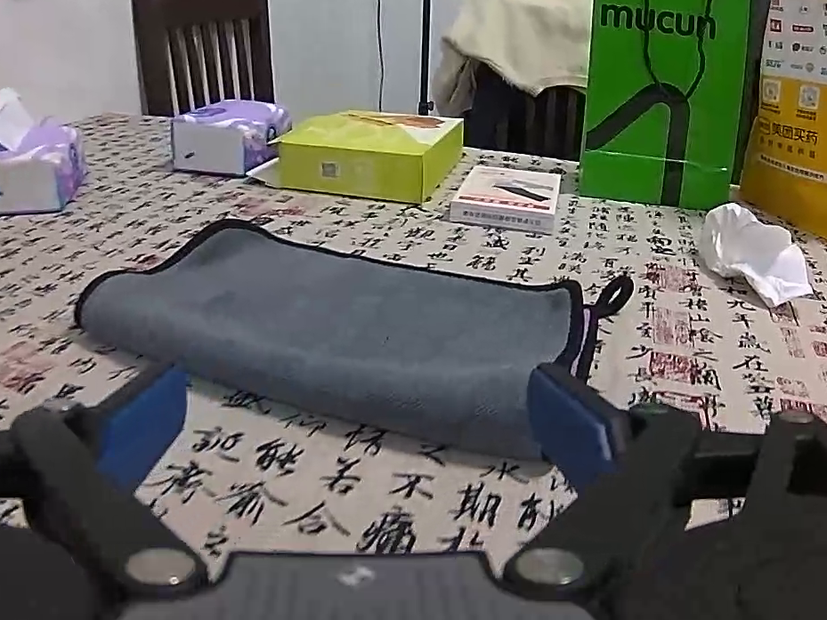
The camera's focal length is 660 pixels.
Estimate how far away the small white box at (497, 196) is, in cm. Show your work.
Real span ~ 9.7 cm
Opposite edges: (456, 192), (557, 204)
Apparent span = sqrt((557 - 456)**2 + (204 - 192)**2) = 102 px
Distance = focal length * real span / apparent span = 660 * 9.7 / 102 = 62.8 cm
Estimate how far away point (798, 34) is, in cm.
56.5
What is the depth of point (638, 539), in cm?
6.0
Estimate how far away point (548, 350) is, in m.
0.352
